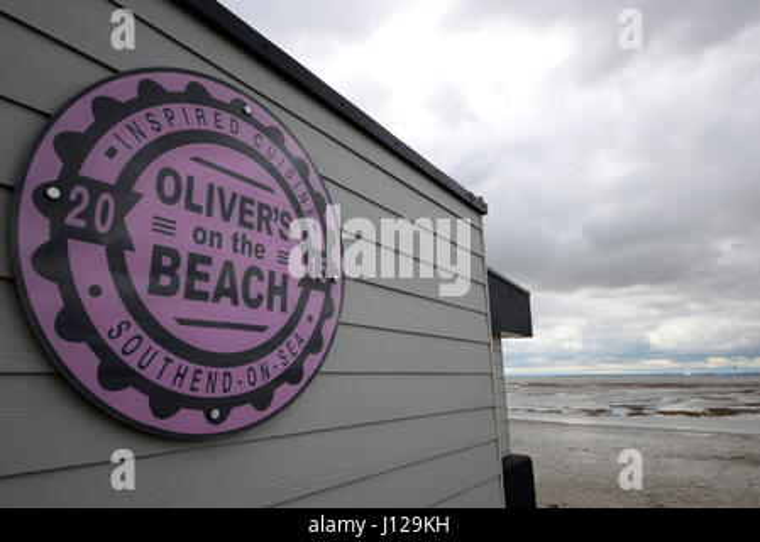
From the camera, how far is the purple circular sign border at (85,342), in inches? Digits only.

43.2

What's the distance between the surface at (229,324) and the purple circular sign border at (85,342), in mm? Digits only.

362

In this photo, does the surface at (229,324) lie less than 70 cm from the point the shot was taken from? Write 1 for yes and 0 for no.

0

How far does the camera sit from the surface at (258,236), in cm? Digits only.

149.6

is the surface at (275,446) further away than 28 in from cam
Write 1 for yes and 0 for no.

1

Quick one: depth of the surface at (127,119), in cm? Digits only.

124.3

